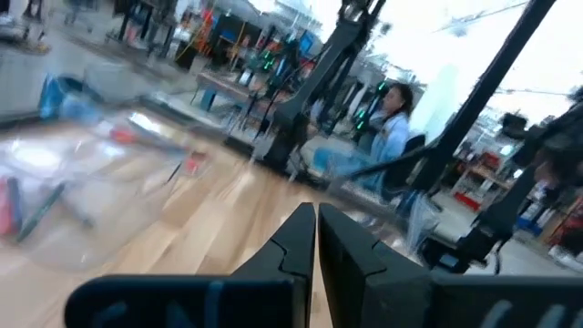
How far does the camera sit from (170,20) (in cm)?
396.4

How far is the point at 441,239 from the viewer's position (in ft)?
2.643

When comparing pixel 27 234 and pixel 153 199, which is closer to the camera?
pixel 27 234

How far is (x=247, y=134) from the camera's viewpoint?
818 millimetres

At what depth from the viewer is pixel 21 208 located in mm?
300

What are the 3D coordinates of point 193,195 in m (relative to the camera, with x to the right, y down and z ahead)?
(-0.160, 0.046, 0.471)

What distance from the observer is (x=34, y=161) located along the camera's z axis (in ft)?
1.214

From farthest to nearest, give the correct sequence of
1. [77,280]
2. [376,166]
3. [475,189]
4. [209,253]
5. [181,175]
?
[475,189]
[376,166]
[181,175]
[209,253]
[77,280]

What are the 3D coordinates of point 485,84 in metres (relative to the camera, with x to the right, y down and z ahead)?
(0.430, -0.185, 0.656)

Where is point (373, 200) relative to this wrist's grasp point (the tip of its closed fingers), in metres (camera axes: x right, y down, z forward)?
(0.199, 0.071, 0.669)

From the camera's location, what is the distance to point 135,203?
0.388m

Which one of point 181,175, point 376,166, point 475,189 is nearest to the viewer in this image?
point 181,175

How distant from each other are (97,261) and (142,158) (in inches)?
9.73

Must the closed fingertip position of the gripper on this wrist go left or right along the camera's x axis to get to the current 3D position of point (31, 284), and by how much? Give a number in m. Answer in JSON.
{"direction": "left", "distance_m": 0.226}

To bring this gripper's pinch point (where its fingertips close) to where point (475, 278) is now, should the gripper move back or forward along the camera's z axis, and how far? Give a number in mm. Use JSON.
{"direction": "back", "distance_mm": 72}

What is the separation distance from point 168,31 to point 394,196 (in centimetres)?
429.1

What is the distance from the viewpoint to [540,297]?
0.037 meters

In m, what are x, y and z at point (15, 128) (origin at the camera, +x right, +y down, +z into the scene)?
(-0.392, -0.055, 0.413)

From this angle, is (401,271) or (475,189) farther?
(475,189)

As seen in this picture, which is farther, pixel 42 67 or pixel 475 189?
pixel 475 189

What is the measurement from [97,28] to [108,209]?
4809 millimetres

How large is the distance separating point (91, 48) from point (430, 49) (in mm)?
4550

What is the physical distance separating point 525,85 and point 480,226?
3.697m

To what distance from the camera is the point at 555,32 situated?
3.298 m

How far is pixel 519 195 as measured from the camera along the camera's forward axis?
0.769m

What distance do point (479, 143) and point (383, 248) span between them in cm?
468.0

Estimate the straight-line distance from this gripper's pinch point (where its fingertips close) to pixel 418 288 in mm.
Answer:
68
